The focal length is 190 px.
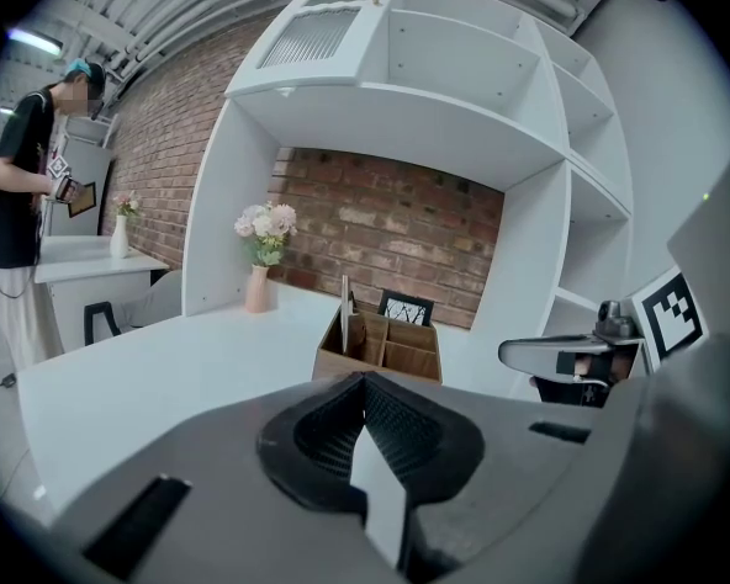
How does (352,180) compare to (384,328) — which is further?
(352,180)

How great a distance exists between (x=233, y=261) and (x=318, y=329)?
11.84 inches

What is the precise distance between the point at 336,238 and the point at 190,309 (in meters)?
0.445

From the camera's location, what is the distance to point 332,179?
1.747 feet

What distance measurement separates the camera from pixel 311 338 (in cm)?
43.2

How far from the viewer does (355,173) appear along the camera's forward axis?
523 mm

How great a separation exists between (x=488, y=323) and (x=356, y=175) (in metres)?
0.568

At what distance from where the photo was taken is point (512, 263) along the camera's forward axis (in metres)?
0.368

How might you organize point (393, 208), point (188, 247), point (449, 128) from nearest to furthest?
point (449, 128) < point (188, 247) < point (393, 208)

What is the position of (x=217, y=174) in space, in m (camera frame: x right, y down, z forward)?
(-0.324, -0.257, 0.298)

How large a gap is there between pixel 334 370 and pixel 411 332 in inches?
6.47

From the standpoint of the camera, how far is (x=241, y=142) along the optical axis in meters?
0.315

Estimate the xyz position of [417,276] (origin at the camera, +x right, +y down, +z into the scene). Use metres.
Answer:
(0.163, -0.047, 0.566)

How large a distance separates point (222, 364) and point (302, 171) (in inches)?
23.49

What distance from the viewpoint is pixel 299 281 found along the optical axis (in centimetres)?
60.3

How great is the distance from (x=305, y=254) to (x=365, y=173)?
1.073 ft

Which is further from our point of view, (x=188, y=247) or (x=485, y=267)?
(x=485, y=267)

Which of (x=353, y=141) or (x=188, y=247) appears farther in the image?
(x=353, y=141)

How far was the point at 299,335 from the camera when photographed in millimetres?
427

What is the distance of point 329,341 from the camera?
304mm

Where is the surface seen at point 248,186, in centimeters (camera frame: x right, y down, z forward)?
(-31.0, -27.9, 40.2)

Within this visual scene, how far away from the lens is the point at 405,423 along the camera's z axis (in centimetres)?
7.1

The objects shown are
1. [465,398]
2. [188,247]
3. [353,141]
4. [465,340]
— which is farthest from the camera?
[465,340]
